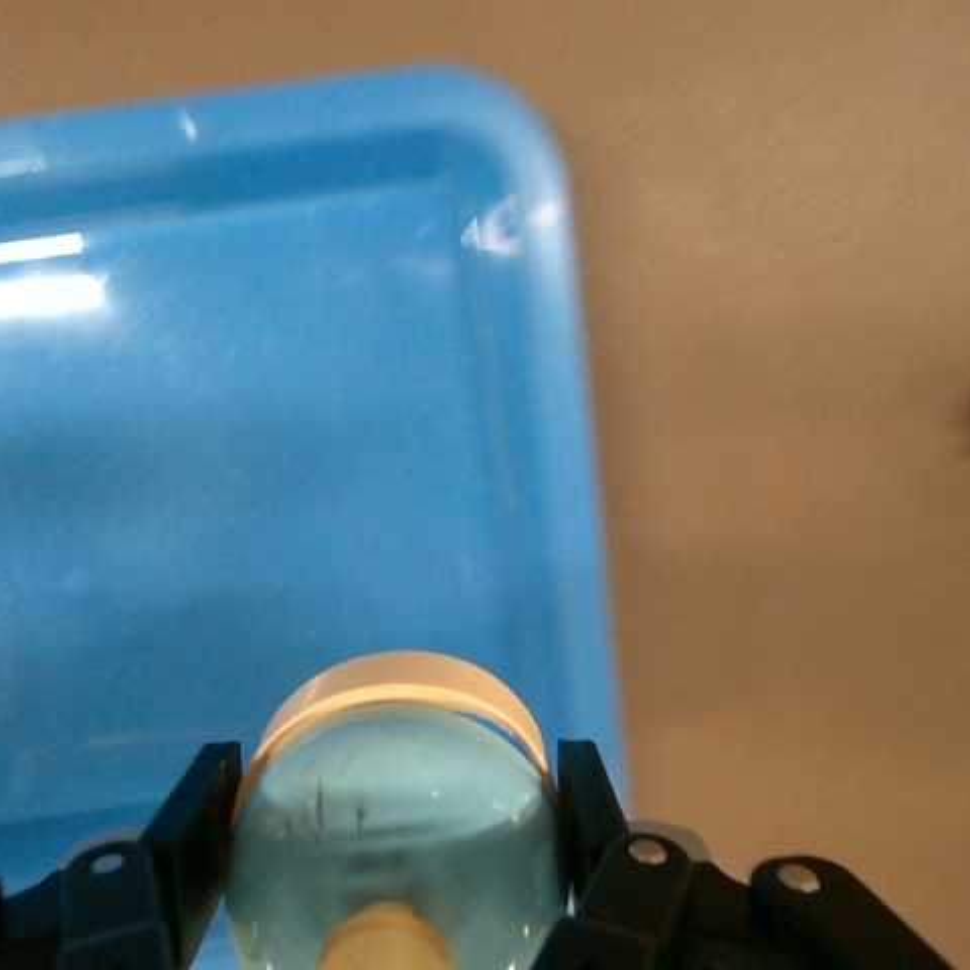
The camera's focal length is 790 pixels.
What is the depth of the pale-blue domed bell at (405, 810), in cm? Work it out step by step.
True span ≈ 5.6 cm
Opposite edges: (233, 810), (556, 810)
Span in the image = 556 - 233 = 323 px
Distance from the camera = focal length × true span / span in the image = 790 × 5.6 / 323 = 13.7 cm
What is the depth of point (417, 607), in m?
0.26
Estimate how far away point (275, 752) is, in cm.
13.9
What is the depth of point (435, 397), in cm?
24.4
